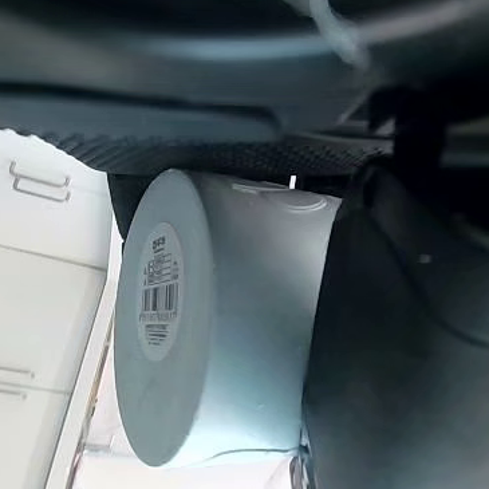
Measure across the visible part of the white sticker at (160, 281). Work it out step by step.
Actual size ≈ 3.0 cm
Edges: (160, 224), (160, 359)
Apparent size = 359 - 224 = 135 px
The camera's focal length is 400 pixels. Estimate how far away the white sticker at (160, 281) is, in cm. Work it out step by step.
Distance from the camera = focal length · actual size / apparent size = 400 · 3.0 / 135 = 8.9 cm
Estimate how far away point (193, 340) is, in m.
0.07
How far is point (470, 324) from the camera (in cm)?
4.5
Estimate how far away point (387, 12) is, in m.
0.04
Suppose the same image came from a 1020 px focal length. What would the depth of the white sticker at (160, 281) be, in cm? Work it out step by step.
Distance from the camera = focal length · actual size / apparent size = 1020 · 3.0 / 135 = 22.7 cm
